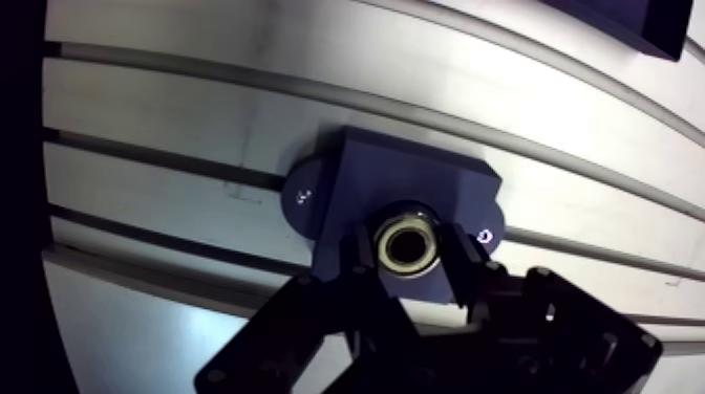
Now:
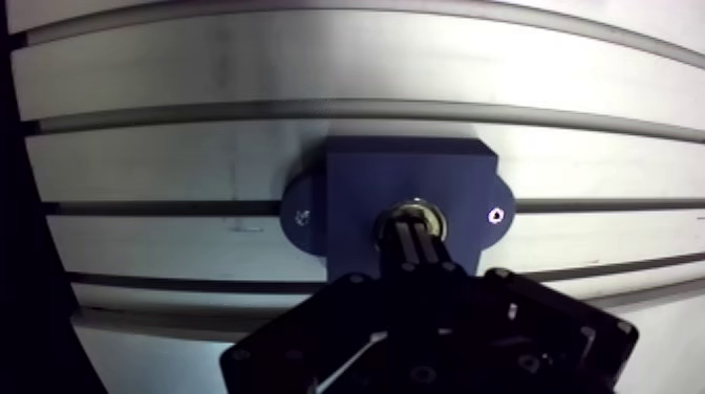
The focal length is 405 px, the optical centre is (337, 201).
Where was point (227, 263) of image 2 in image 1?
[215, 228]
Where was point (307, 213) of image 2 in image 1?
[310, 194]
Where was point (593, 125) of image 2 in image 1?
[590, 173]
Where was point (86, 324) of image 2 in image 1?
[57, 261]
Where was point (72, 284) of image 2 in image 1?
[52, 217]
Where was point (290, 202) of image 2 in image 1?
[294, 181]
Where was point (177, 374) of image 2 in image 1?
[137, 330]
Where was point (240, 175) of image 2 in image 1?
[252, 143]
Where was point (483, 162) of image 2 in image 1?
[487, 183]
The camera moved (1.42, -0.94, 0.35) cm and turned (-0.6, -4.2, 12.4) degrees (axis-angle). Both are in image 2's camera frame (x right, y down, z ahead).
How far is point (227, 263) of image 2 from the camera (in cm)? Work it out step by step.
Match in image 1: (215, 228)
Lens distortion: small
With the camera's turn undone = (215, 228) rotated by (0.6, 4.2, -12.4) degrees = (255, 245)
Disparity in x = 255 - 227 = 28 px
Pixels from centre = 255 - 337 = -82 px
Depth = (focal length · move right - pixels from centre · move ahead) / disparity = (405 · 1.42 - (-82) · 0.35) / 28 = (575.1 - (-28.7)) / 28 = 603.8 / 28 = 21.6 cm
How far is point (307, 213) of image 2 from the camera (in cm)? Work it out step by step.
Match in image 1: (310, 194)
Lens distortion: small
With the camera's turn undone = (310, 194) rotated by (0.6, 4.2, -12.4) degrees = (338, 193)
Disparity in x = 338 - 307 = 31 px
Pixels from centre = 338 - 337 = 1 px
Depth = (focal length · move right - pixels from centre · move ahead) / disparity = (405 · 1.42 - 1 · 0.35) / 31 = (575.1 - 0.35) / 31 = 574.75 / 31 = 18.5 cm
